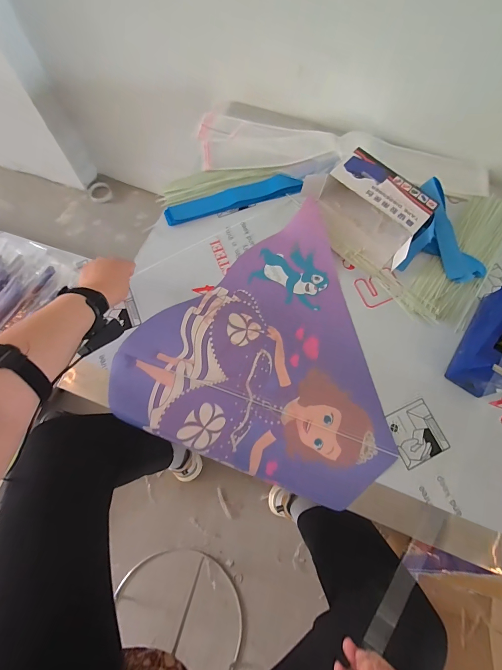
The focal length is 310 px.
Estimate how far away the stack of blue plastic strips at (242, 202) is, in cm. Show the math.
Opposite edges: (166, 219), (301, 180)
True size ≈ 31.0 cm
Size in pixels = √((301 − 166)² + (219 − 180)²) = 141 px
Distance from the camera = focal length × true size ÷ size in pixels = 310 × 31.0 ÷ 141 = 68.2 cm
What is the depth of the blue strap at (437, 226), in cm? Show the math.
Opposite edges: (430, 178), (482, 278)
True size ≈ 23.9 cm
Size in pixels = √((482 − 430)² + (278 − 178)²) = 113 px
Distance from the camera = focal length × true size ÷ size in pixels = 310 × 23.9 ÷ 113 = 65.6 cm
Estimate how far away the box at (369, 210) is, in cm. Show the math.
Opposite edges: (305, 181), (406, 251)
True size ≈ 25.9 cm
Size in pixels = √((406 − 305)² + (251 − 181)²) = 123 px
Distance from the camera = focal length × true size ÷ size in pixels = 310 × 25.9 ÷ 123 = 65.3 cm
